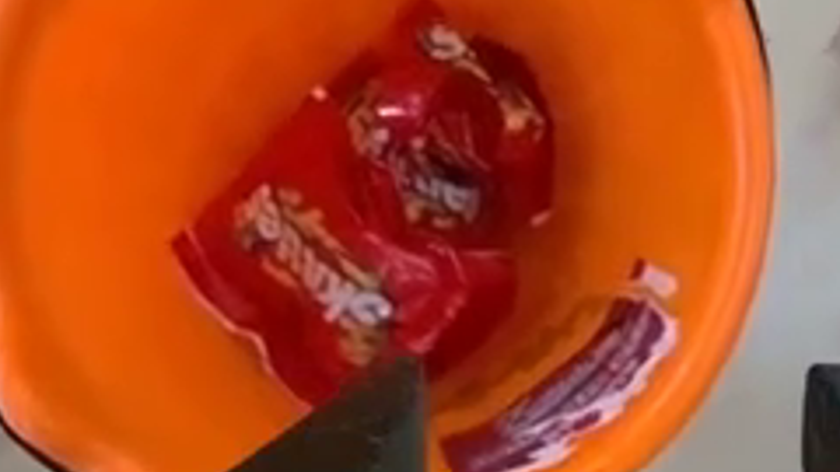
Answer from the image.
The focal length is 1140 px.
Prompt: will need to grip the red candy located at (348, 260), how wide is it
Measure in centimeters. Roughly is fine. Say it as you would aloud.
Response: Eleven centimetres

